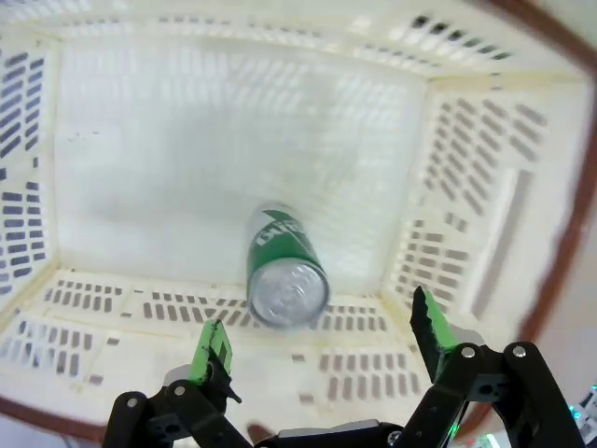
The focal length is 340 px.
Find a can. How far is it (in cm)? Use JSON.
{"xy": [286, 280], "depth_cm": 19.8}
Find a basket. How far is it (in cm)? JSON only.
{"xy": [420, 128], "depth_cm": 30.4}
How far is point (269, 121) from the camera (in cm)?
28.4
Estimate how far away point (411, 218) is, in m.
0.323
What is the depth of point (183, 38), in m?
0.243
